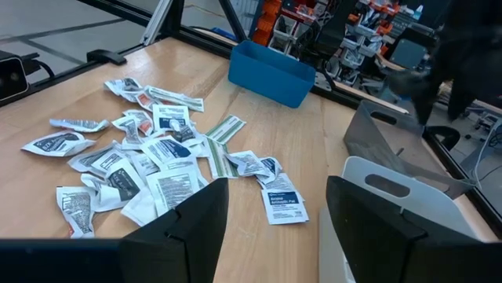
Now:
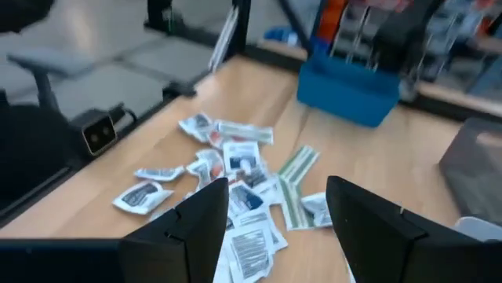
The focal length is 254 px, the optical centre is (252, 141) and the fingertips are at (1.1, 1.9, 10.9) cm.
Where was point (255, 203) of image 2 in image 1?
[182, 153]
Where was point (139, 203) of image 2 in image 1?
[55, 148]
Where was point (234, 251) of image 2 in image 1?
[160, 190]
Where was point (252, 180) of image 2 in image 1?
[181, 136]
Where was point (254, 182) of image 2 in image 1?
[183, 138]
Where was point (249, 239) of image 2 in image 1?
[174, 181]
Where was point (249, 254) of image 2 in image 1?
[175, 192]
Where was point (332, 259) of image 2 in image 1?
[253, 202]
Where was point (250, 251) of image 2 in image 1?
[176, 190]
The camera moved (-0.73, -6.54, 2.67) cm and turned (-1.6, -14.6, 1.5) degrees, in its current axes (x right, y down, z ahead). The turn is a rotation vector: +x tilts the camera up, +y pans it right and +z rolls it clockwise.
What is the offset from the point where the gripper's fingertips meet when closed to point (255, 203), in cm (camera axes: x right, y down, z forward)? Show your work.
In image 1: (182, 153)
Lens distortion: small
Without the rotation = (182, 153) rotated by (1.6, 14.6, -1.5) degrees = (249, 146)
Disparity in y = 146 - 203 = -57 px
Pixels from centre = 146 - 141 = 5 px
Depth = (focal length * move down - pixels from centre * move ahead) / disparity = (254 * (-6.54) - 5 * 2.67) / (-57) = (-1661.16 - 13.35) / (-57) = -1674.51 / (-57) = 29.4 cm
Right of the camera = (x - centre x) * depth / focal length = (255 - 252) * 29.4 / 254 = 0.3 cm
Down from the camera = (y - centre y) * depth / focal length = (203 - 141) * 29.4 / 254 = 7.2 cm
Offset = (right, down, depth) - fingertips = (0.3, 7.2, 29.4) - (1.1, 1.9, 10.9) = (-0.8, 5.3, 18.5) cm
Would closing now pinch that exact spot? no
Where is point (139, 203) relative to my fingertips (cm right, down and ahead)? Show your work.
In image 1: (55, 148)
Lens distortion: small
Without the rotation = (55, 148) rotated by (1.6, 14.6, -1.5) degrees = (143, 144)
Disparity in y = 144 - 203 = -59 px
Pixels from centre = 144 - 141 = 3 px
Depth = (focal length * move down - pixels from centre * move ahead) / disparity = (254 * (-6.54) - 3 * 2.67) / (-59) = (-1661.16 - 8.01) / (-59) = -1669.17 / (-59) = 28.3 cm
Right of the camera ~ -12.8 cm
Down from the camera ~ 6.9 cm
Offset = (right, down, depth) - fingertips = (-12.8, 6.9, 28.3) - (1.1, 1.9, 10.9) = (-13.9, 5.0, 17.4) cm
Would closing now pinch that exact spot? no
